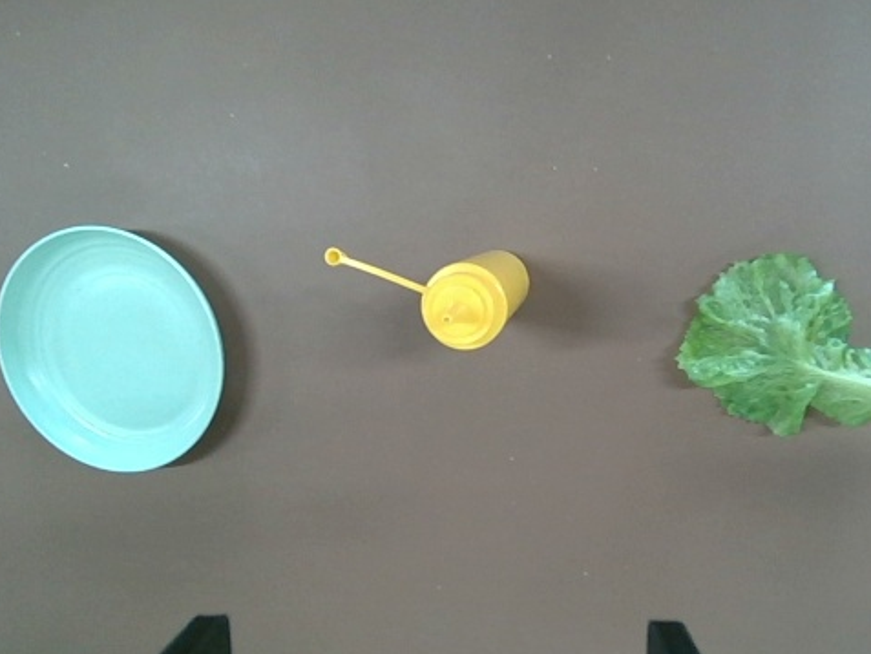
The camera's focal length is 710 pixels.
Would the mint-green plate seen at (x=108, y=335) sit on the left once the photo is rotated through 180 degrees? no
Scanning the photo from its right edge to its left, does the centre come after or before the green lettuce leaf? after
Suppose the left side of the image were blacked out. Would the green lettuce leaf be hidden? no
